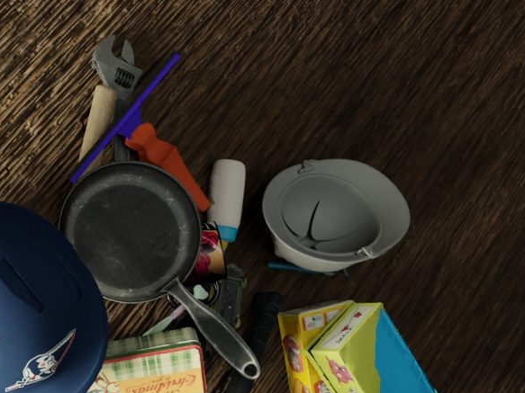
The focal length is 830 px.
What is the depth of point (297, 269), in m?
1.28
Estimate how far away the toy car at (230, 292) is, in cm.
121.8
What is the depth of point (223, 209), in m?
1.18
